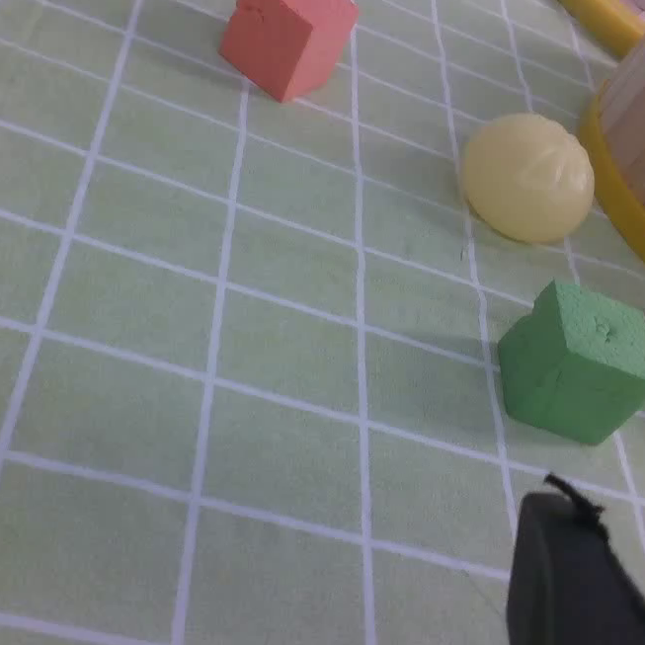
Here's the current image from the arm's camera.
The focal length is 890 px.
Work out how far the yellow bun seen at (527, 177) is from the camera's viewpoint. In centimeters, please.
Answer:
approx. 34 cm
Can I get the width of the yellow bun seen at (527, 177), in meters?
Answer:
approx. 0.05 m
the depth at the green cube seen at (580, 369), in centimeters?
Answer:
approx. 27 cm
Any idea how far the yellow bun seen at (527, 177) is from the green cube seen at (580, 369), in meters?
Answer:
approx. 0.10 m
